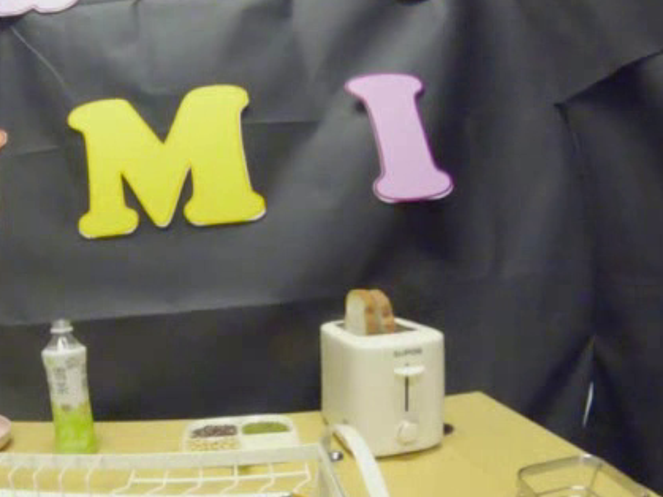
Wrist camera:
Operator: What is the distance between the point at <554, 393> and the green bottle at <68, 390>, measured point to point?
A: 0.956 m
B: 0.278 m
C: 0.515 m
D: 0.150 m
Robot: A
Operator: Not the pixel distance, the real one: how far is the point at <247, 168> from the white toaster at <383, 382>?
A: 1.561 m
B: 0.545 m
C: 2.641 m
D: 0.923 m
Robot: B
Operator: Tell me the distance from the viewpoint to the point at <247, 168>.
A: 0.944 m
B: 0.368 m
C: 0.230 m
D: 0.589 m
Robot: A
Operator: I'm trying to figure out if the point at <285, 173> or the white toaster at <383, 382> is closer to the camera. Which?
A: the white toaster at <383, 382>
B: the point at <285, 173>
Robot: A
